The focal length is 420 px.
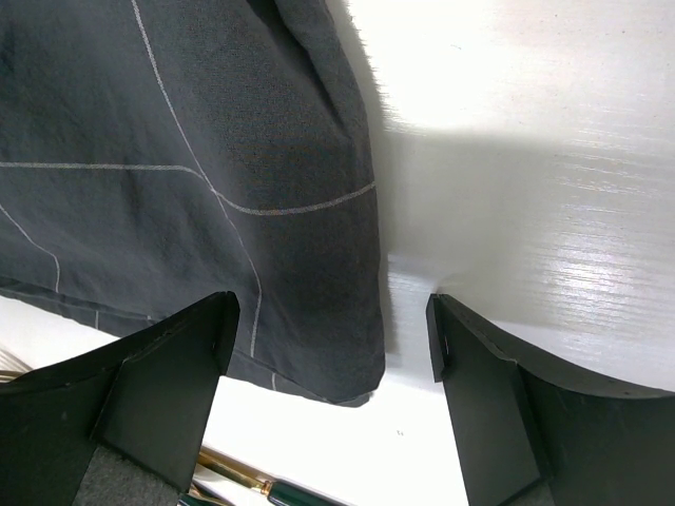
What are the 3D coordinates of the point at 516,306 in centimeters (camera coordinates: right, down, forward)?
(5.6, 1.9, 13.6)

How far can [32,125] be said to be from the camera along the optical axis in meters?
0.15

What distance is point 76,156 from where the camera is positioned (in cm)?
14.9

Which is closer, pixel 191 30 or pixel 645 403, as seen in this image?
pixel 645 403

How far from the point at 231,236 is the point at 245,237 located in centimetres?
2.2

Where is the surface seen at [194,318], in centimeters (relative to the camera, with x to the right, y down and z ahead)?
(-4.3, 2.0, 11.7)

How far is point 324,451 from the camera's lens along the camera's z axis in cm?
20.6

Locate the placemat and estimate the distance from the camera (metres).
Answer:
(157, 159), 0.143 metres

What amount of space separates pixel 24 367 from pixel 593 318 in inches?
12.03

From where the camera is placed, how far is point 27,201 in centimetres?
16.0

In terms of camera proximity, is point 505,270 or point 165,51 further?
point 505,270

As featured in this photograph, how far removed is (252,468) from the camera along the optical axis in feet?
0.75

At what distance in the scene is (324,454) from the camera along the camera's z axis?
0.679 feet

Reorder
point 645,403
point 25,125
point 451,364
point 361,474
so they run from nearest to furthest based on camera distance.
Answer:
point 645,403 < point 451,364 < point 25,125 < point 361,474

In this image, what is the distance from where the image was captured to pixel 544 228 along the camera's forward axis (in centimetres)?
12.2

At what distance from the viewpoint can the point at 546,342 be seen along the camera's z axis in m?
0.14

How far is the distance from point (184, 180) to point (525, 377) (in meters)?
0.12

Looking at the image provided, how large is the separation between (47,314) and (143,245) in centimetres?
10.9
